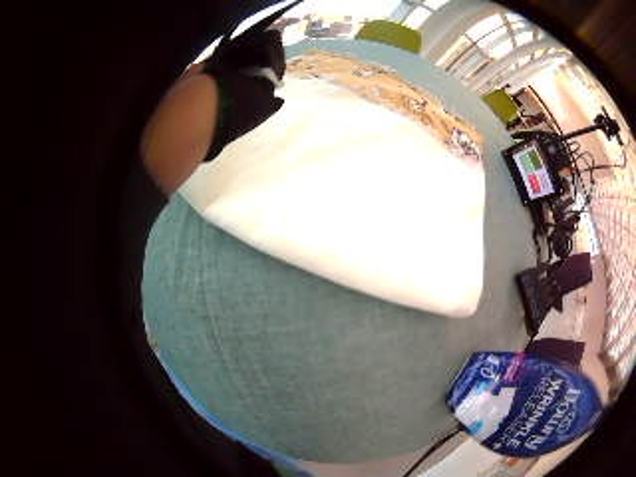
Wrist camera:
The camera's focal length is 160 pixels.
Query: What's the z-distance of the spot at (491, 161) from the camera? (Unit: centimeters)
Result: 21.0 cm
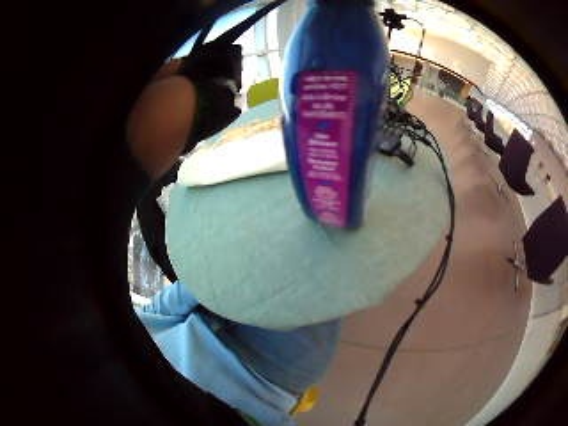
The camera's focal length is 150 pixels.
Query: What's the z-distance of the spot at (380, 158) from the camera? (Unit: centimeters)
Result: 26.2 cm
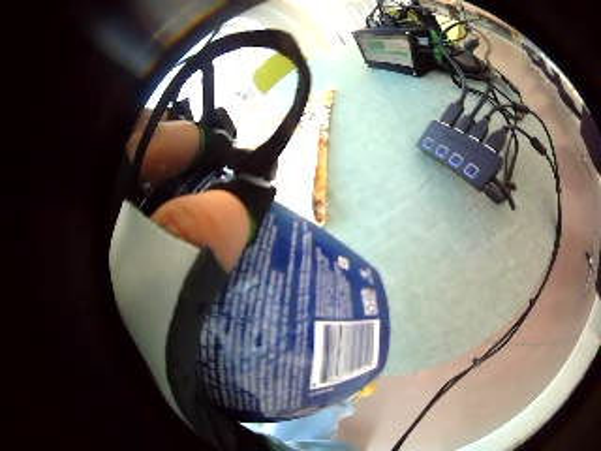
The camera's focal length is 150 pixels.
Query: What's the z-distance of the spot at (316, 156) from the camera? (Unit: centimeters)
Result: 20.8 cm
